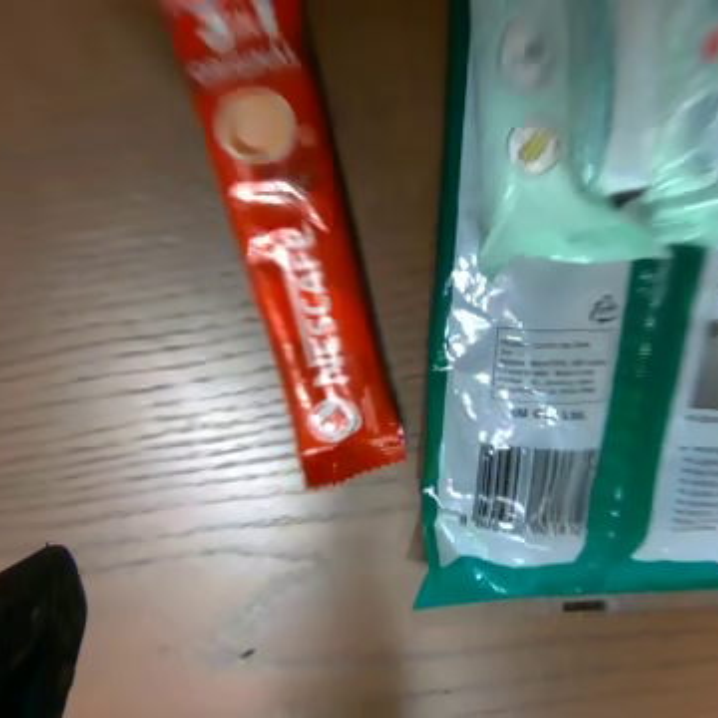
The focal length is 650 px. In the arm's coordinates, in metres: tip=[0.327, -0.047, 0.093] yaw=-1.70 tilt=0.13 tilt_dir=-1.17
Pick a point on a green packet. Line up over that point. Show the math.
Green packet: at (635, 379)
Going straight down, the gripper lands at: (353, 360)
Offset right in the picture ~ 0.083 m
Offset up in the picture ~ -0.006 m
Picture right, in the arm's axes = (cos(yaw), sin(yaw)) = (cos(-1.70), sin(-1.70)) = (-0.129, -0.992)
Picture up, in the arm's axes = (-sin(yaw), cos(yaw)) = (0.992, -0.129)
Move = offset right * picture right + offset up * picture up = 0.083 * (-0.129, -0.992) + (-0.006) * (0.992, -0.129) = (-0.017, -0.082) m
Target = tip + move = (0.327, -0.047) + (-0.017, -0.082) = (0.310, -0.129) m
Distance to move = sqrt((-0.017)**2 + (-0.082)**2) = 0.084 m
Lined up before the move (within 0.02 m)? 0.084 >= 0.02, so no
